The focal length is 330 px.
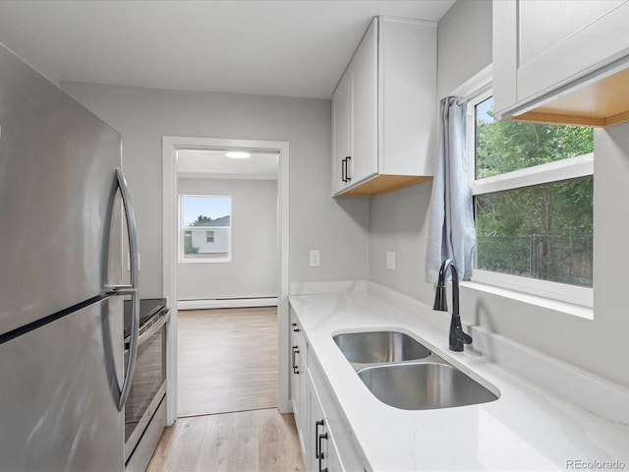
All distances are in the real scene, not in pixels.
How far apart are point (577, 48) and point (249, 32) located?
5.06ft

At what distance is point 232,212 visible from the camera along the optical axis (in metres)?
5.75

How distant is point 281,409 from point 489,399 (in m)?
1.80

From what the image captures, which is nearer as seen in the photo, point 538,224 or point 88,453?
point 88,453

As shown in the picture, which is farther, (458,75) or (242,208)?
(242,208)

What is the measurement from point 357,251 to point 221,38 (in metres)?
1.62

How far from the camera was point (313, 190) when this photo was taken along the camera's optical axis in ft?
8.18

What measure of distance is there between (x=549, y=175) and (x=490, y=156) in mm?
343

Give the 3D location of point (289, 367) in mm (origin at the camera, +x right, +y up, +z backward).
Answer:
(-186, -974, -2465)

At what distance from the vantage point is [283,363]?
2.47 meters

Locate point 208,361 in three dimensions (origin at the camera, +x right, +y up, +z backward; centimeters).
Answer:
(-109, -129, -341)

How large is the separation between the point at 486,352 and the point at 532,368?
0.68 feet

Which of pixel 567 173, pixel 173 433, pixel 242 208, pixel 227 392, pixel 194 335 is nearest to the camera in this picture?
pixel 567 173

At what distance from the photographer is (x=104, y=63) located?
6.51 ft

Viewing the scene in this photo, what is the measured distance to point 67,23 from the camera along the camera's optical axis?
160cm

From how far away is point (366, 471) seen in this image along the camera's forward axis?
2.35 feet

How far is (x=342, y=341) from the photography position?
5.20ft

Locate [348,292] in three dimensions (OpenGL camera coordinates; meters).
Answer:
(0.26, -0.43, -2.51)

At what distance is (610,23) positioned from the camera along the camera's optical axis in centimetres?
51

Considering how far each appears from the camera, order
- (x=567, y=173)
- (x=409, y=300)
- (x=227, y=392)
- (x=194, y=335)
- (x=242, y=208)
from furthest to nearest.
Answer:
(x=242, y=208) → (x=194, y=335) → (x=227, y=392) → (x=409, y=300) → (x=567, y=173)

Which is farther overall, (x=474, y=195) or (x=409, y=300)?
(x=409, y=300)

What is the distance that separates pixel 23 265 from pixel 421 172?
58.1 inches

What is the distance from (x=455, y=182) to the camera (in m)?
1.43
